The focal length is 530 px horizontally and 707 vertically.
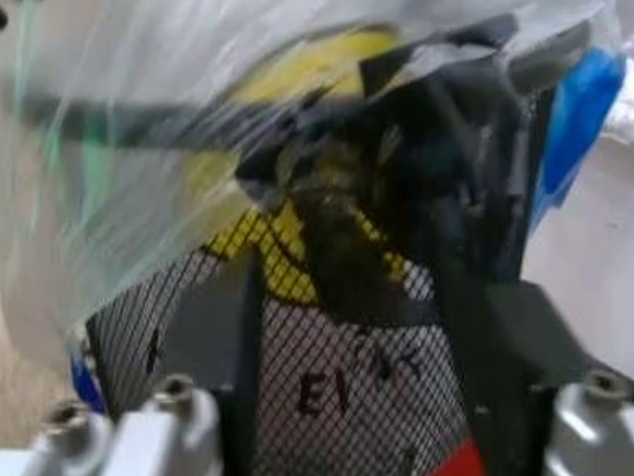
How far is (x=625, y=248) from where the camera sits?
1.305 feet

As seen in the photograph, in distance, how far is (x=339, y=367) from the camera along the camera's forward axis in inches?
6.66

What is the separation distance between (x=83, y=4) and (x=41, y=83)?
0.85 inches

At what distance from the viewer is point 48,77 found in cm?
13.9

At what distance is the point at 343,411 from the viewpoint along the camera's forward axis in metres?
0.175

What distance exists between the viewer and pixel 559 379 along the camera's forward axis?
91 mm

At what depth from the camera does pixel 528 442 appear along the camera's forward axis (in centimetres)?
9.2

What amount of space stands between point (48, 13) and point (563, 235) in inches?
16.03

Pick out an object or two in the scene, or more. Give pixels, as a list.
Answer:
- bag (266, 26)

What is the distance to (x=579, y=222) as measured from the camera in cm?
42.3

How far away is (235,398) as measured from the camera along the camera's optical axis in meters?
0.091

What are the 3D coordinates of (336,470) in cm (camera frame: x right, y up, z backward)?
(0.7, -6.1, -18.3)

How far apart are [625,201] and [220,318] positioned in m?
0.373

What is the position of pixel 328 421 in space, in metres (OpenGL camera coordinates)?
(0.004, -0.046, -0.176)
